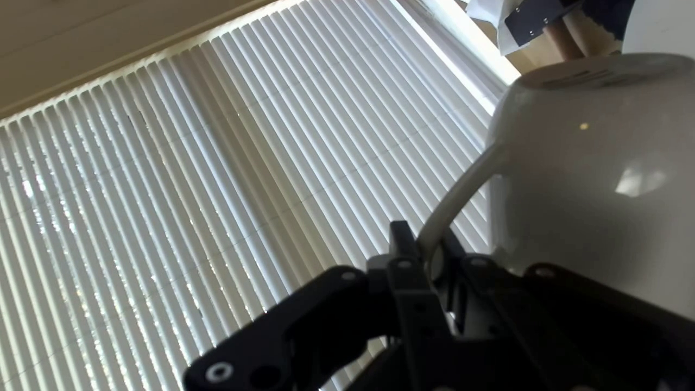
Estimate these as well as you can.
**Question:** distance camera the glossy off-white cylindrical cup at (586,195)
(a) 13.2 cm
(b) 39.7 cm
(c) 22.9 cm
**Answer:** a

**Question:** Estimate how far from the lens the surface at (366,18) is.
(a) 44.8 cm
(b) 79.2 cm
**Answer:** b

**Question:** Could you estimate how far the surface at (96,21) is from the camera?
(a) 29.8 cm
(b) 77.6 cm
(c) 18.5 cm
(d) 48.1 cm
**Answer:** b

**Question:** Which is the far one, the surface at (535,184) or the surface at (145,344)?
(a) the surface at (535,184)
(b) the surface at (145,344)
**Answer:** b

